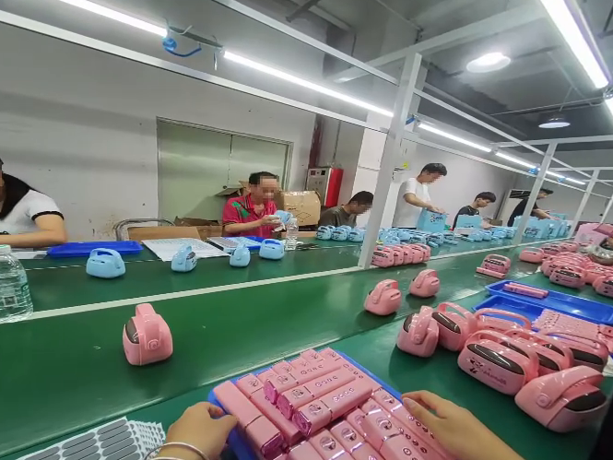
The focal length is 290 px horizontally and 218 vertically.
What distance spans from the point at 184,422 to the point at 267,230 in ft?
6.102

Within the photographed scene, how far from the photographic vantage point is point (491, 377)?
525 mm

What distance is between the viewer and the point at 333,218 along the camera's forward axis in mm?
2631

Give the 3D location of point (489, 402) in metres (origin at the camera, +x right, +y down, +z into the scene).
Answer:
(0.309, 0.388, 0.484)

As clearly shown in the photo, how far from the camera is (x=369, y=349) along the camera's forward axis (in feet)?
2.007

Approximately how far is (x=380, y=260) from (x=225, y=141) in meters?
3.028

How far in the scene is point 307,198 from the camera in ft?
11.686

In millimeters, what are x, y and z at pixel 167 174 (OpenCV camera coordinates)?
(-1634, -854, 3293)

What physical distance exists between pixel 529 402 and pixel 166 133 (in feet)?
11.962

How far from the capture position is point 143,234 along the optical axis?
2.091 m

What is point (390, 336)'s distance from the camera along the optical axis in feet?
2.254

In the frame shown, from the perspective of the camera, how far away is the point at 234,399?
36.7 centimetres

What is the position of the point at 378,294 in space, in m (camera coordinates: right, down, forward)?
(0.199, 0.237, 0.800)

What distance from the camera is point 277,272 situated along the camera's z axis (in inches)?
55.03

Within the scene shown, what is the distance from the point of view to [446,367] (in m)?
0.599
